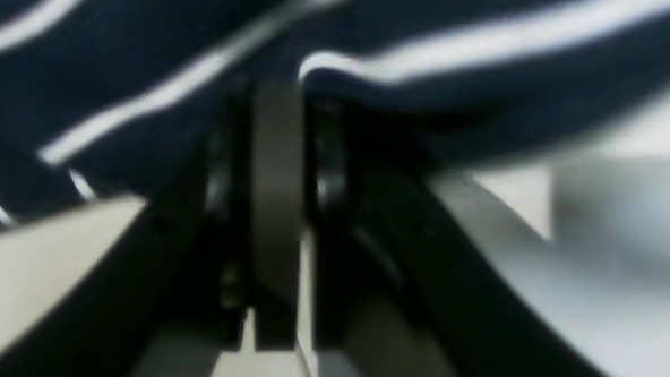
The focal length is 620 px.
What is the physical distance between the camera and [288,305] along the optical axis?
0.096m

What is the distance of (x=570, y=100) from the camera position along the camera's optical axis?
0.106 meters

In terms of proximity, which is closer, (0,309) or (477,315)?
(477,315)

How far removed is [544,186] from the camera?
12.0 centimetres

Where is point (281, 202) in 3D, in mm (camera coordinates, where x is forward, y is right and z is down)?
(91, -8, 2)

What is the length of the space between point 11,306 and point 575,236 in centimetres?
14.2

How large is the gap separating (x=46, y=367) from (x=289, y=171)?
44 mm

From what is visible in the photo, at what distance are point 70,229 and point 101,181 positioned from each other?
19mm

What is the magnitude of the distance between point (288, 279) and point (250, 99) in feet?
0.096

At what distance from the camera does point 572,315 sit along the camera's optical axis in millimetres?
125

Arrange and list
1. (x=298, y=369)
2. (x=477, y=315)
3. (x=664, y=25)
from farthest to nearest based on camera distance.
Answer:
1. (x=298, y=369)
2. (x=664, y=25)
3. (x=477, y=315)

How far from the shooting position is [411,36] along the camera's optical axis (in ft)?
0.349

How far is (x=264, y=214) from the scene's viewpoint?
92 mm

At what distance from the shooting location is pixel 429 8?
4.15 inches

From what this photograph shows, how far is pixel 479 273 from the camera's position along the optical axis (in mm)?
75

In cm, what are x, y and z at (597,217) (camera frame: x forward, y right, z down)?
(12.0, 4.9, 0.5)

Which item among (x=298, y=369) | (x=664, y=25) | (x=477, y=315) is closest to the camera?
(x=477, y=315)

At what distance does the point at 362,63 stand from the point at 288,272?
0.039 metres

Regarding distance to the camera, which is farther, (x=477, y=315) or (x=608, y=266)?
(x=608, y=266)

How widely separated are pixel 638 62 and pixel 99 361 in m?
0.091

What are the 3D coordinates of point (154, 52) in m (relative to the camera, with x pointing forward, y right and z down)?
(0.124, -0.037, -0.028)

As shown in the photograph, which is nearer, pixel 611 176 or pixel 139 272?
pixel 139 272

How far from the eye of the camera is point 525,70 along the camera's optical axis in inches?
4.10
